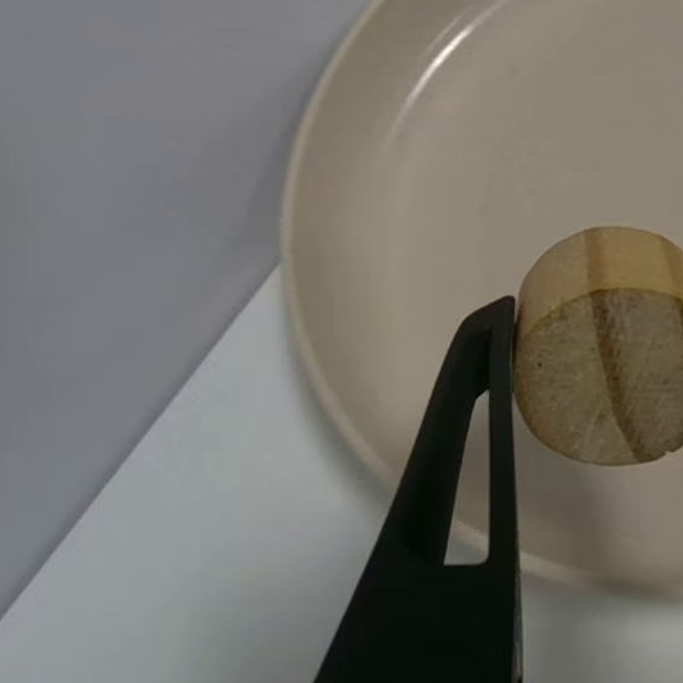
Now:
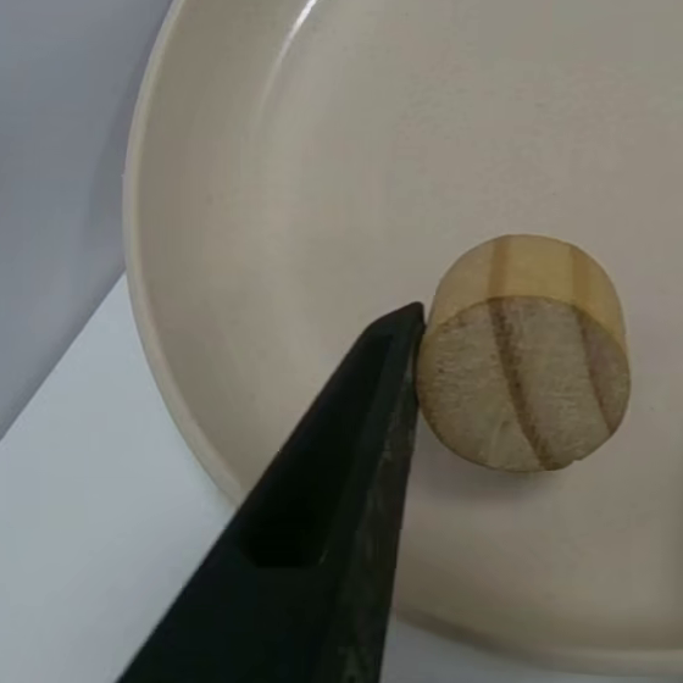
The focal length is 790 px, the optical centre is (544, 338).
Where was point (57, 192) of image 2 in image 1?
[218, 229]
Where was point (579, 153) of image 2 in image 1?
[641, 209]
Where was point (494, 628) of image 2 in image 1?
[578, 572]
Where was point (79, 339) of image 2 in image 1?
[223, 349]
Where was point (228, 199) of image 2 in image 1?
[356, 238]
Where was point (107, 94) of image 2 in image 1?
[263, 153]
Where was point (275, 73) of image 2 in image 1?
[392, 138]
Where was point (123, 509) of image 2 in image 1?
[263, 486]
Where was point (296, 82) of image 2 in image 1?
[409, 145]
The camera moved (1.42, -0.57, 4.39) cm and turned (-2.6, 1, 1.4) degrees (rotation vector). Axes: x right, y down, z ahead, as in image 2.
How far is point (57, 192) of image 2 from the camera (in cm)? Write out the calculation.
Match in image 1: (218, 229)
Lens distortion: small
With the camera's turn undone = (218, 229) rotated by (2.6, -1, -1.4) degrees = (196, 200)
Disparity in x = 196 − 57 = 139 px
Pixels from centre = 196 − 544 = -348 px
Depth = (focal length × move right − pixels from centre × move ahead) / disparity = (790 × 1.42 − (-348) × 4.39) / 139 = (1121.8 − (-1527.72)) / 139 = 2649.52 / 139 = 19.1 cm
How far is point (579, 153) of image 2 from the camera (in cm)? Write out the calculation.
Match in image 1: (641, 209)
Lens distortion: small
With the camera's turn undone = (641, 209) rotated by (2.6, -1, -1.4) degrees = (624, 170)
Disparity in x = 624 − 579 = 45 px
Pixels from centre = 624 − 544 = 80 px
Depth = (focal length × move right − pixels from centre × move ahead) / disparity = (790 × 1.42 − 80 × 4.39) / 45 = (1121.8 − 351.2) / 45 = 770.6 / 45 = 17.1 cm
